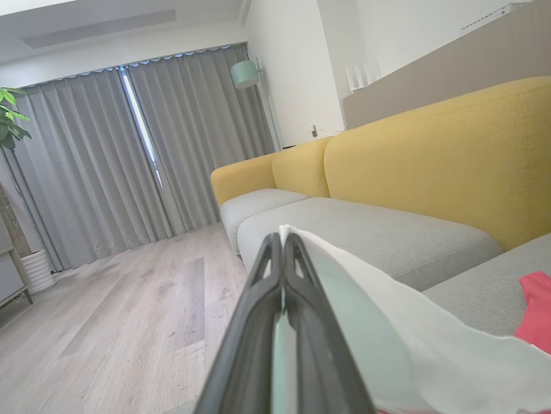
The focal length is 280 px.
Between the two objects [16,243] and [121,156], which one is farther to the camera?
[121,156]

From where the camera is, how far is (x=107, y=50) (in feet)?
10.204

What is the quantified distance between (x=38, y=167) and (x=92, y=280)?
160.4 centimetres

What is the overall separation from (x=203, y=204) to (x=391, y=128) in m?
2.846

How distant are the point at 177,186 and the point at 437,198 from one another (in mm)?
3110

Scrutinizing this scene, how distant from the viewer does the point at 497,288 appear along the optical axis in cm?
39.4

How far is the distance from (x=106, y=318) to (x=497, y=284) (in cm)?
184.7

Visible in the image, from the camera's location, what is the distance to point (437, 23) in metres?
1.316

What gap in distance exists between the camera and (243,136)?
140.98 inches

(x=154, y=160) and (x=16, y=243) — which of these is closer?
(x=16, y=243)

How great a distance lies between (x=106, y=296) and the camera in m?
1.958

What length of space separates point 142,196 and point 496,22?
135.10 inches

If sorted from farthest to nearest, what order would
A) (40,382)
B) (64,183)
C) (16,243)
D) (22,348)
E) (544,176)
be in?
1. (64,183)
2. (16,243)
3. (22,348)
4. (40,382)
5. (544,176)

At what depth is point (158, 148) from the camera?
336.1 cm

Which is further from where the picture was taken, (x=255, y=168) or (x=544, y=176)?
(x=255, y=168)

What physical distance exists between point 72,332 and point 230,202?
1.356 metres

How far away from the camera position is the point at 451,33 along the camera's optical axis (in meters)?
1.258

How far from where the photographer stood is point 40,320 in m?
1.809

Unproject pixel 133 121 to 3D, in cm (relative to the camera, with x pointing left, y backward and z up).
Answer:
(163.7, -327.3, 99.0)

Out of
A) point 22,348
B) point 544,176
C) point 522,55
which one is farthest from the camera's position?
point 22,348

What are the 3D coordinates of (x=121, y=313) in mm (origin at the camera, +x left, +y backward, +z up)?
(888, -1591, -616)

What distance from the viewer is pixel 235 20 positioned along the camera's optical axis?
11.167ft

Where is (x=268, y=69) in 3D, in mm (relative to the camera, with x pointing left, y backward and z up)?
(69, -3012, 1448)
